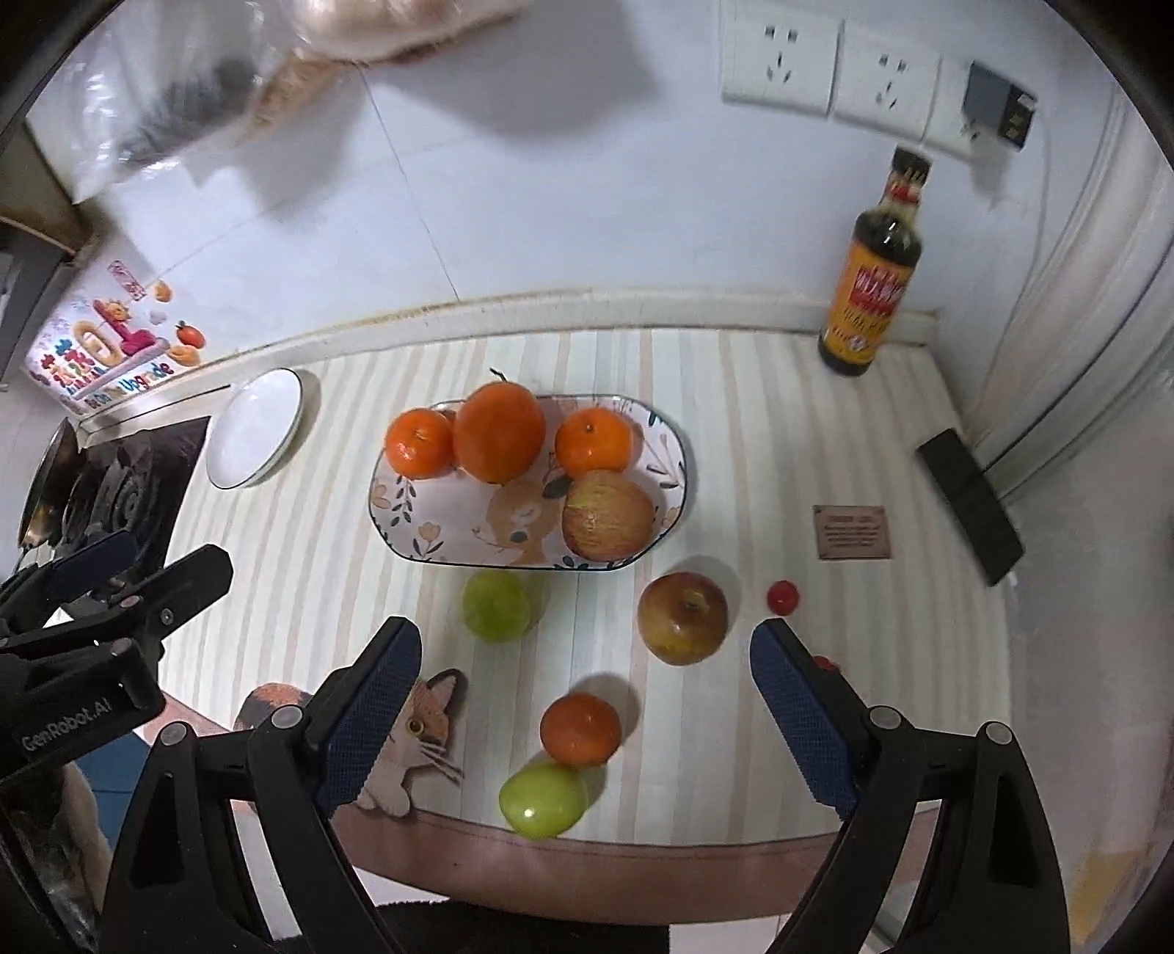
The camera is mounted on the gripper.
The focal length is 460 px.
1. Should a planner that only sees the right half of the picture be able to grasp the black phone?
(A) yes (B) no
(A) yes
2. After mirroring the image left-to-right, would the reddish apple located at <607, 514> sit to the left or right of the black phone?
(A) left (B) right
(B) right
3. If this photo were flipped vertically, which side of the soy sauce bottle located at <872, 287> would the red apple located at <682, 618> appear on, left or right?
(A) left (B) right
(A) left
4. Picture a shutter sliding up over the image from the bottom. Which gets covered first: the soy sauce bottle located at <872, 287> or the red apple located at <682, 618>?
(A) the red apple (B) the soy sauce bottle
(A) the red apple
